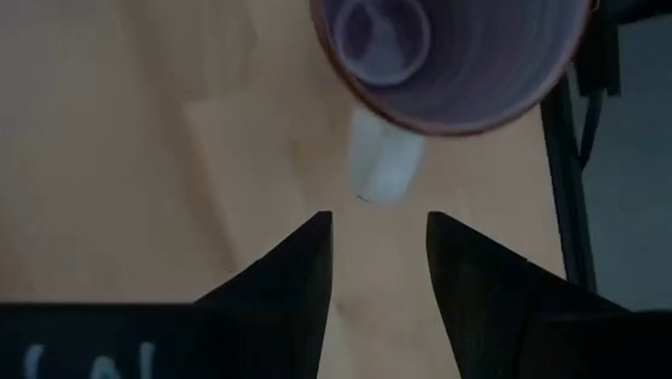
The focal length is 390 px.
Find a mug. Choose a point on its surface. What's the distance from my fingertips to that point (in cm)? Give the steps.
Where the fingertips would meet: pixel (387, 233), depth ~ 11.0 cm
Mug: pixel (451, 28), depth ~ 18.4 cm
Forward = object depth - fingertip depth = 18.4 - 11.0 = 7.4 cm
Right of the fingertips ~ 3.7 cm
Down from the fingertips ~ -8.3 cm
Straight-line distance = sqrt(forward**2 + right**2 + down**2) = sqrt(7.4**2 + 3.7**2 + (-8.3)**2) = 11.7 cm
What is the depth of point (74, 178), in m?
0.200
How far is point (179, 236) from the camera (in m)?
0.214
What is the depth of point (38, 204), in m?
0.200
